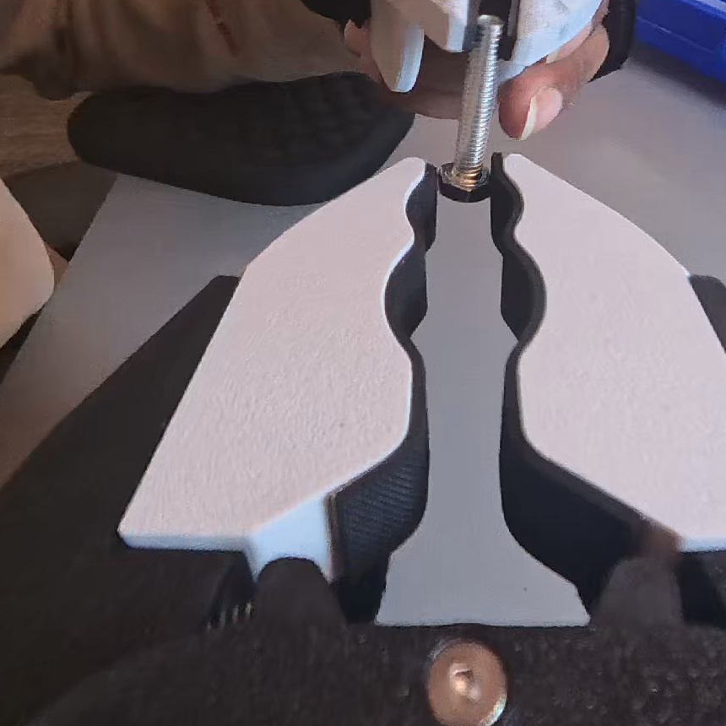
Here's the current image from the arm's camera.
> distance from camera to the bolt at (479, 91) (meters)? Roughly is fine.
The depth is 0.11 metres.
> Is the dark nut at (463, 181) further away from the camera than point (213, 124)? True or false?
False
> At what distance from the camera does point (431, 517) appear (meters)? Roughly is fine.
Its depth is about 0.23 metres.
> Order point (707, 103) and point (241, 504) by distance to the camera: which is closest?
That's point (241, 504).
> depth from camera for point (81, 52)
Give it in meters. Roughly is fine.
Around 0.36 metres.
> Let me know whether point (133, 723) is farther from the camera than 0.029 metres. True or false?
True
